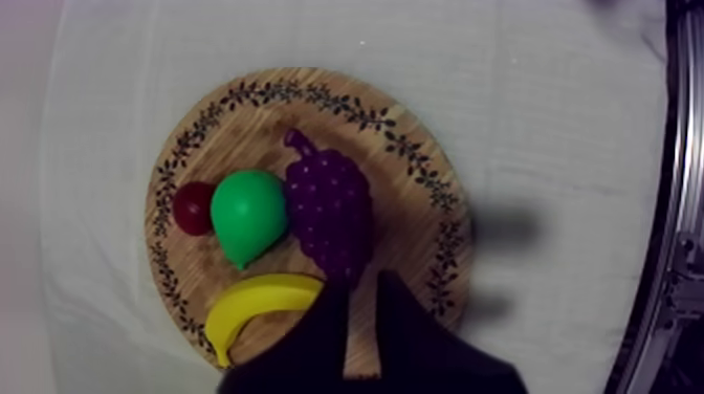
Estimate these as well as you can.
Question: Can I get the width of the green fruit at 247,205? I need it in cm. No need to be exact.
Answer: 6 centimeters.

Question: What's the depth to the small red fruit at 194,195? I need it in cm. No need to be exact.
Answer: 34 centimeters.

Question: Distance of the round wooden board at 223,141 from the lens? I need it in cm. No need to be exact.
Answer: 37 centimeters.

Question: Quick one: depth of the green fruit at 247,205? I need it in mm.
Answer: 313 millimeters.

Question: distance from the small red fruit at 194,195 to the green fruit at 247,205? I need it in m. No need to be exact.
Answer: 0.06 meters.

